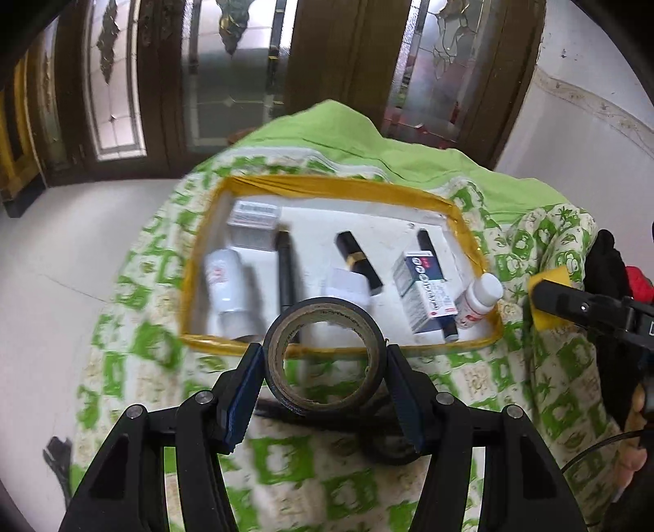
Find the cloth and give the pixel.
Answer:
(527, 401)

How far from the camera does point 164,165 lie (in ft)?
3.51

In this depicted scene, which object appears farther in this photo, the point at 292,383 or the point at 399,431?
the point at 292,383

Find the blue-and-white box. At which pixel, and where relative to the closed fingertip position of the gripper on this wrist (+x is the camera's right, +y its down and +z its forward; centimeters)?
[425,290], offset (9.4, -2.7, 8.6)

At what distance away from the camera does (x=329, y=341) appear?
0.21 meters

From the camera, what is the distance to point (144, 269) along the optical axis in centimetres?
21.1

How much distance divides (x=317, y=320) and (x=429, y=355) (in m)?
0.15

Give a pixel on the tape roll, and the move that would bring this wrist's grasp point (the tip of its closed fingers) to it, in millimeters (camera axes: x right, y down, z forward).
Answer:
[324,355], offset (1, 19, 48)

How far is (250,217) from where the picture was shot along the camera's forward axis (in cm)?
22.9

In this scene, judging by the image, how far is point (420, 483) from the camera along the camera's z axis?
0.14 m

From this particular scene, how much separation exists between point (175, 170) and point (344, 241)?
1318mm

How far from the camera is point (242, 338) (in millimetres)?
175

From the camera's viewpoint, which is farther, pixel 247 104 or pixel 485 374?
pixel 247 104

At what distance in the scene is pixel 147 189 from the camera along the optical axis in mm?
1063

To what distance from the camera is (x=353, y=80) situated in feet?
2.43

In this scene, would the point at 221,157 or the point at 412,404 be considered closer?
the point at 412,404

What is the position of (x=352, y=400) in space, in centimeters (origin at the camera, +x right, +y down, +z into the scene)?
(1.3, 5.3, 10.3)

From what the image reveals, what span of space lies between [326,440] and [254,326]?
10.4cm

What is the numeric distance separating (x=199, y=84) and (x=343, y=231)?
3.693ft

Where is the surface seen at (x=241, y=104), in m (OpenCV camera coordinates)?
(-0.362, -0.785, 0.867)
